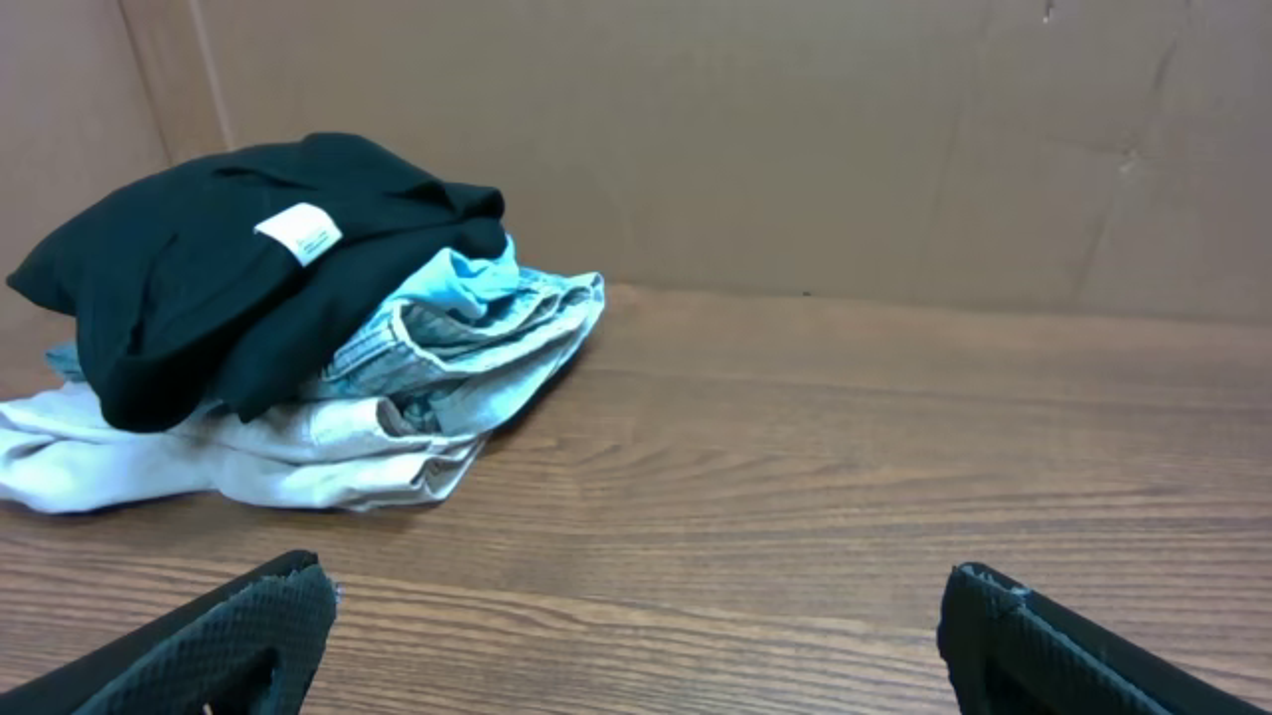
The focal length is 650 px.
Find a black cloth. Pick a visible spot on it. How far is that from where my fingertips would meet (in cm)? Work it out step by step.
Where the fingertips would meet: at (632, 587), depth ≈ 9.5 cm
Black cloth: at (213, 320), depth ≈ 28.1 cm
Forward = object depth - fingertip depth = 28.1 - 9.5 = 18.6 cm
Right of the fingertips ≈ -18.6 cm
Down from the fingertips ≈ -5.1 cm
Total distance = sqrt(forward^2 + right^2 + down^2) = sqrt(18.6^2 + (-18.6)^2 + (-5.1)^2) = 26.8 cm
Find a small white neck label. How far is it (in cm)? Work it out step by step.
Pixel: (299, 227)
Edge pixels: (283, 213), (322, 252)
Size in the image = sqrt((322 - 283)^2 + (252 - 213)^2) = 55 px
Real size ≈ 2.8 cm
Distance = focal length * real size / size in the image = 650 * 2.8 / 55 = 33.1 cm
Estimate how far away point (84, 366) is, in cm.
29.5
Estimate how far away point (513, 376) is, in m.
0.395
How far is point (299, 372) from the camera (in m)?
0.302
